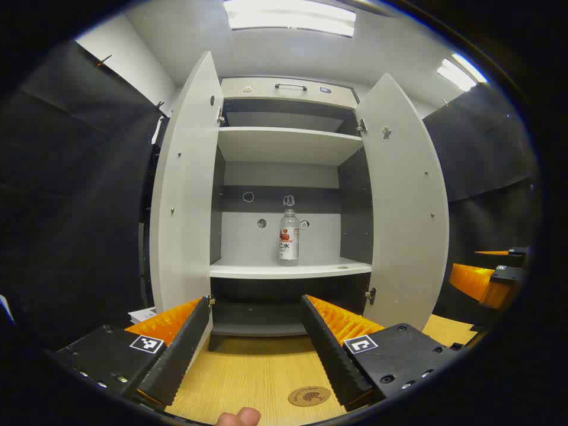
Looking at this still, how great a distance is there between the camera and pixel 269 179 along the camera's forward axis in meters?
0.74

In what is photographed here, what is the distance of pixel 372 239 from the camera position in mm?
514

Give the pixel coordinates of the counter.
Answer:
(257, 367)

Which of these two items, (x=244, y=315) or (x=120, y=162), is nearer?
(x=244, y=315)

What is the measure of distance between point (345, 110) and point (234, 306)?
2.935ft

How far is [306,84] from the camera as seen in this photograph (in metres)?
0.54

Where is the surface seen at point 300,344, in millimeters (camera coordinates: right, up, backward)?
(77, -501, -497)

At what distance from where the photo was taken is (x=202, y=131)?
0.33 m

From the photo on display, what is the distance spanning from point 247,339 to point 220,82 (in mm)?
1040

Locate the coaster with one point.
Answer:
(310,396)

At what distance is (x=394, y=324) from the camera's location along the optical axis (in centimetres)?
32.5

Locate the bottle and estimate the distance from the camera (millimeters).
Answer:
(289, 237), 565 millimeters

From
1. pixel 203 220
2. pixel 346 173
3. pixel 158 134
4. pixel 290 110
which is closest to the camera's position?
pixel 203 220

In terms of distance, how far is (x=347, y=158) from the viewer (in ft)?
2.26

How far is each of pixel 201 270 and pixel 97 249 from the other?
62.5cm

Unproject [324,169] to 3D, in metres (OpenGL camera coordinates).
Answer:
(0.177, 0.209, -0.780)

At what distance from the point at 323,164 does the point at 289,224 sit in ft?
1.22

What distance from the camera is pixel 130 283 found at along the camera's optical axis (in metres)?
0.66

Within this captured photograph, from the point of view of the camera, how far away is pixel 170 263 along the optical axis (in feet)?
0.69

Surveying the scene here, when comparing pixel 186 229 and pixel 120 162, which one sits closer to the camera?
pixel 186 229
